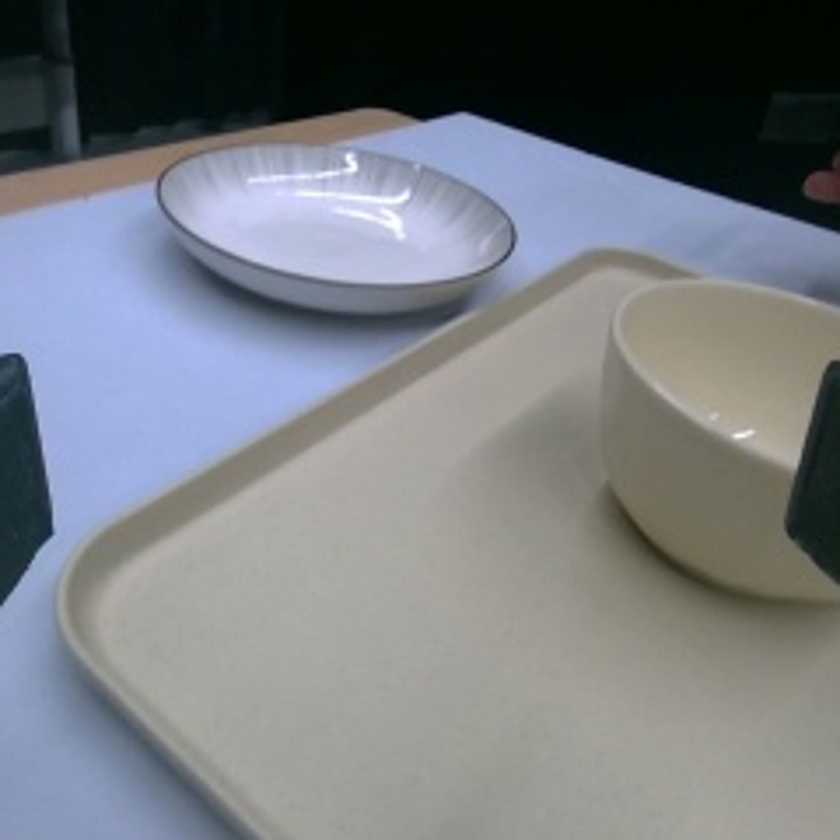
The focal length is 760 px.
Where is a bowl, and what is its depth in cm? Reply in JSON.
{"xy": [722, 348], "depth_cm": 28.5}
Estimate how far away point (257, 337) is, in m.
0.33
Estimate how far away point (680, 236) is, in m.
0.51
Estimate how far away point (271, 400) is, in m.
0.30
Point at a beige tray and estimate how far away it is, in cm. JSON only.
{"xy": [386, 624], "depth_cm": 21.3}
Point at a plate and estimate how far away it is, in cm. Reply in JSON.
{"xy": [334, 229], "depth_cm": 42.5}
